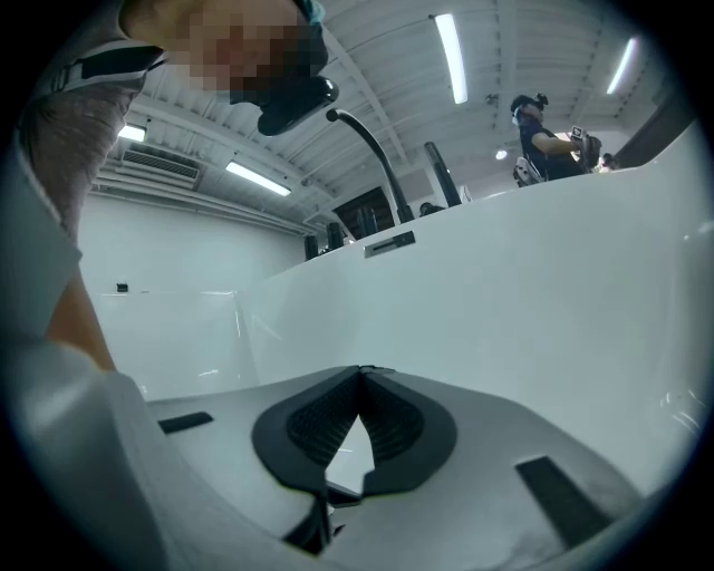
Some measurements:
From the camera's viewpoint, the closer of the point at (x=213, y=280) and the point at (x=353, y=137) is the point at (x=353, y=137).
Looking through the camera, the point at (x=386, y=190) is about 170cm away.
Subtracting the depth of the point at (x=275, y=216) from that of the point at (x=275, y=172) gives -62cm.
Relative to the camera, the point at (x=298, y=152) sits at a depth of 110cm.
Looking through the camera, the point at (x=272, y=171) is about 118cm away.
